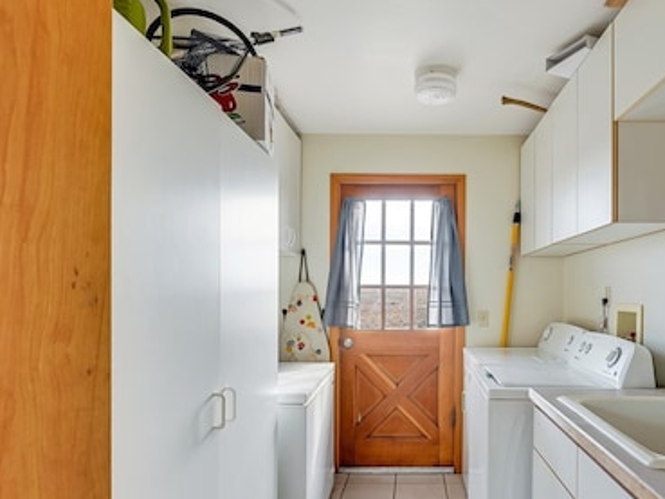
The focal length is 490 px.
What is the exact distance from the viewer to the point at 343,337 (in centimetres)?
334

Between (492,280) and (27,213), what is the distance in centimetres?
299

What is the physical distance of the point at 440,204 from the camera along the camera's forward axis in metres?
3.30

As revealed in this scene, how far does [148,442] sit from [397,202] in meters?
2.57

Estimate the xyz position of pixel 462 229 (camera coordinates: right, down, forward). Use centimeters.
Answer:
(90, -13, 327)

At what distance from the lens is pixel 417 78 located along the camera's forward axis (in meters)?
2.45

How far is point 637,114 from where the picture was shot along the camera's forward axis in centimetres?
156

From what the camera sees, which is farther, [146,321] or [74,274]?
[146,321]

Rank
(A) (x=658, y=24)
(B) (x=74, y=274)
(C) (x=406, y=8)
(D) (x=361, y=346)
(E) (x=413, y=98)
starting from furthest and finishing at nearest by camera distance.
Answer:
(D) (x=361, y=346) > (E) (x=413, y=98) > (C) (x=406, y=8) > (A) (x=658, y=24) > (B) (x=74, y=274)

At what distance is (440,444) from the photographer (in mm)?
3205

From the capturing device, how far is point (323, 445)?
2612 mm

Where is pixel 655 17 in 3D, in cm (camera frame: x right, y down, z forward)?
(92, -66, 133)

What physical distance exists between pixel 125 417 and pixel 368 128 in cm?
261

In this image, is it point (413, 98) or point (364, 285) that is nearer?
point (413, 98)

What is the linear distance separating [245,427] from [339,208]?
1.96 metres

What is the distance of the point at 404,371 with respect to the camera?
3.29m

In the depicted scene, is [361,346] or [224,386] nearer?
[224,386]

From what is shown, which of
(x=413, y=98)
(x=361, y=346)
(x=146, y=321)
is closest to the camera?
(x=146, y=321)

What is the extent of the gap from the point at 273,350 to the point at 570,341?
5.01 ft

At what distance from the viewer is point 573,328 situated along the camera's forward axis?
2464 mm

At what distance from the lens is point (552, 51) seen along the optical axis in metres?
2.12

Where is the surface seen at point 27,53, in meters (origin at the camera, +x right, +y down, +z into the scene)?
(-0.30, -0.19, 0.58)

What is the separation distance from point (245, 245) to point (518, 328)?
218cm
